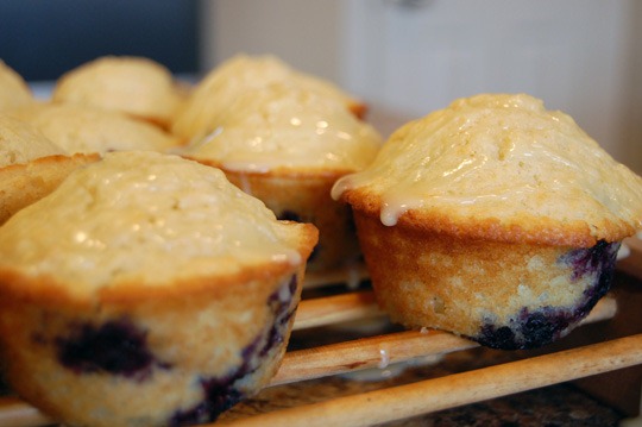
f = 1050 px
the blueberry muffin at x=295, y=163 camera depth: 30.3 cm
